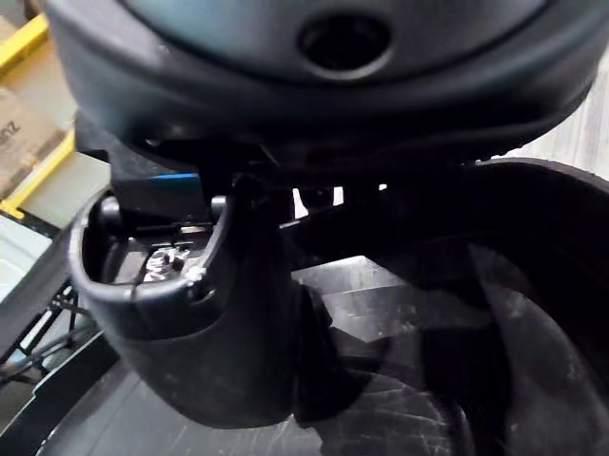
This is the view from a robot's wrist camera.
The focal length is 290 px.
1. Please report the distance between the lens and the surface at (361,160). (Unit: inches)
2.6 inches.
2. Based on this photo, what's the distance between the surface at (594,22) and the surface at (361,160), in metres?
0.048 metres.
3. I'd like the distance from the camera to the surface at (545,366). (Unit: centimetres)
12.4 centimetres.
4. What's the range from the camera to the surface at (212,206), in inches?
2.5 inches.
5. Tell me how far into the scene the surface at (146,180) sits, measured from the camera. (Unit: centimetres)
6.7 centimetres.
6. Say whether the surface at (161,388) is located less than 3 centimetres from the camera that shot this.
No.
